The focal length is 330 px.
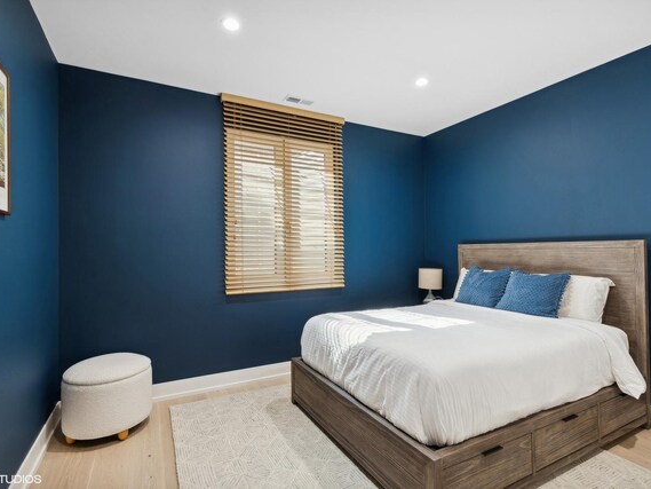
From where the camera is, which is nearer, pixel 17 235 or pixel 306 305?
pixel 17 235

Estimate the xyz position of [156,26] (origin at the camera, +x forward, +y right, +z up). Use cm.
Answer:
(225, -117, 149)

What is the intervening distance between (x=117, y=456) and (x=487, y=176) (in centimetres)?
418

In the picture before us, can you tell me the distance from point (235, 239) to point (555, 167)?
3.12 m

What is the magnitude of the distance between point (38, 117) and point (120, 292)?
1.44m

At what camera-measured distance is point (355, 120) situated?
4.06m

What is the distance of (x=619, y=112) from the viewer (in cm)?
278

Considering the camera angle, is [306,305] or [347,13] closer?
[347,13]

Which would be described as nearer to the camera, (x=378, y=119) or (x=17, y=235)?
(x=17, y=235)

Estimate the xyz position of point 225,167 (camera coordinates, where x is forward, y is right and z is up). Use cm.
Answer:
(327, -99, 76)

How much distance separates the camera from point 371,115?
153 inches

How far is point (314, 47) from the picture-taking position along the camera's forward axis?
8.28 ft

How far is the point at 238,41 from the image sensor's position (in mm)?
2432

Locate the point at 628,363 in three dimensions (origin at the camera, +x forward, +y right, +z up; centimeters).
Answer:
(233, 204, -80)

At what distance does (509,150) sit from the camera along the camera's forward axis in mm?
3589

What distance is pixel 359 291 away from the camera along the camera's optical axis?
410 cm

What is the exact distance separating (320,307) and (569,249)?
2.43 metres

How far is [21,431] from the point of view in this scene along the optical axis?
177 centimetres

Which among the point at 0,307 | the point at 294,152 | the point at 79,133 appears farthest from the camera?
the point at 294,152

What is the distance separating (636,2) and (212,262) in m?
3.63

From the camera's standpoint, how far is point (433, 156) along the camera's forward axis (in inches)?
179

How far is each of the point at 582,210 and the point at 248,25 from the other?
310 cm

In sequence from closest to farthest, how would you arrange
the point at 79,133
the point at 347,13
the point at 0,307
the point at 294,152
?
the point at 0,307
the point at 347,13
the point at 79,133
the point at 294,152
